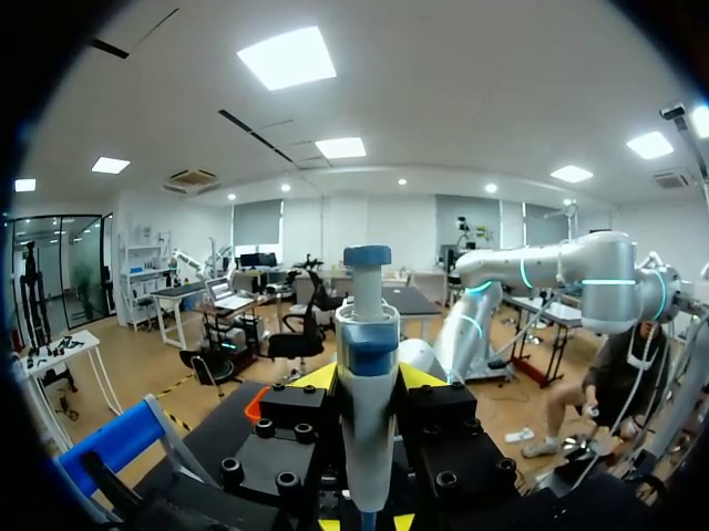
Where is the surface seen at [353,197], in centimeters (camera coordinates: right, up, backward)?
(-28.4, 179.0, -506.1)

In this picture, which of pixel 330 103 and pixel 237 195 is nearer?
pixel 330 103

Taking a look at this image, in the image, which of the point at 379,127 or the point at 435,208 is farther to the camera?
the point at 435,208

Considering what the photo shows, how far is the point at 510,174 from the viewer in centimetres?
330.9

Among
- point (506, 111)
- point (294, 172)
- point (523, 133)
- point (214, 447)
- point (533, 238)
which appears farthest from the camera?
point (533, 238)

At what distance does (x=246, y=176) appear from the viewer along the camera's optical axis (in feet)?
11.771

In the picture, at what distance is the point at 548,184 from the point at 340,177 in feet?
13.292

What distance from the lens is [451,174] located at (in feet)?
11.657

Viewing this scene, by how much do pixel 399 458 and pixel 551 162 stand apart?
3890 millimetres

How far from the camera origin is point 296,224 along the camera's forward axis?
16.982ft

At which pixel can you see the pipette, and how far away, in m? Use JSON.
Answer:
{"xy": [365, 354], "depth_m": 0.078}

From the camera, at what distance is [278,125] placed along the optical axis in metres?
2.054

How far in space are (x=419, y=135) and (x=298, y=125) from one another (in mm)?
1424

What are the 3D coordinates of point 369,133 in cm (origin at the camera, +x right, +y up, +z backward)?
(3.3, 172.0, -243.2)

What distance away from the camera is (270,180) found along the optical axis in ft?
12.295

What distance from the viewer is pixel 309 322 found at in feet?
6.334

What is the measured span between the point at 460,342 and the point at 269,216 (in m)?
5.564

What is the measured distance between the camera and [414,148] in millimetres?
2851
